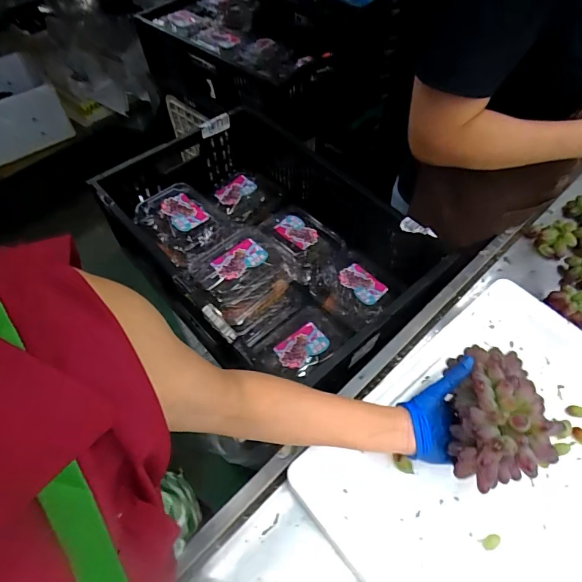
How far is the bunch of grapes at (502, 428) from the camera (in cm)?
44.0
